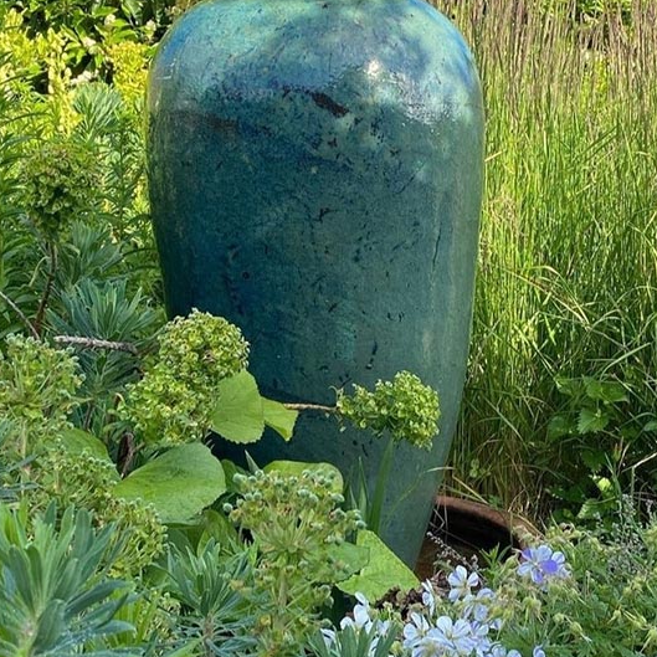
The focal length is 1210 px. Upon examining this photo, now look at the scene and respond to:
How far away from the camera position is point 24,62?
10.7 feet

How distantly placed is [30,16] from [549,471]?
2976 millimetres

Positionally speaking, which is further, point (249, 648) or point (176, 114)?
point (176, 114)

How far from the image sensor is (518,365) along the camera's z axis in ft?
10.8

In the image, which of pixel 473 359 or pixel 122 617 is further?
pixel 473 359

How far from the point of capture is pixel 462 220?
256cm

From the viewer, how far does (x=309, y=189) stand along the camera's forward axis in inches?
93.2

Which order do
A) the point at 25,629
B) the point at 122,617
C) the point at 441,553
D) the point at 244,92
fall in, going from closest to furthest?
the point at 25,629 < the point at 122,617 < the point at 244,92 < the point at 441,553

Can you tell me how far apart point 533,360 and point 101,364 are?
55.5 inches

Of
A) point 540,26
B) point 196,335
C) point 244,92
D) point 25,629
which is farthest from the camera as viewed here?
point 540,26

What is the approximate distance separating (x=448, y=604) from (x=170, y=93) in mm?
1214

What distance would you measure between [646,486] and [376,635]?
2.13 meters

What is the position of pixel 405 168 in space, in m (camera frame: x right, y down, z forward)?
(0.15, -0.32, 2.40)

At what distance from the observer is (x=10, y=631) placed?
3.33 feet

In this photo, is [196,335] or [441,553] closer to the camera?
[196,335]

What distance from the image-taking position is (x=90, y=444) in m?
2.05

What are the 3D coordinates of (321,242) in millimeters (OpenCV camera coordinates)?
(-15, -170, 2400)

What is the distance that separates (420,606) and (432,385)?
2.62ft

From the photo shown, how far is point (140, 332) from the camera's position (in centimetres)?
248

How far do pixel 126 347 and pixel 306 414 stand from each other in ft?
1.49

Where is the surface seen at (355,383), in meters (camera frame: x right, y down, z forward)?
(0.06, 0.11, 2.48)

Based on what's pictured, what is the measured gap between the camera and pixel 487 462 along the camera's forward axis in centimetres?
336

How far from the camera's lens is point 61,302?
267cm
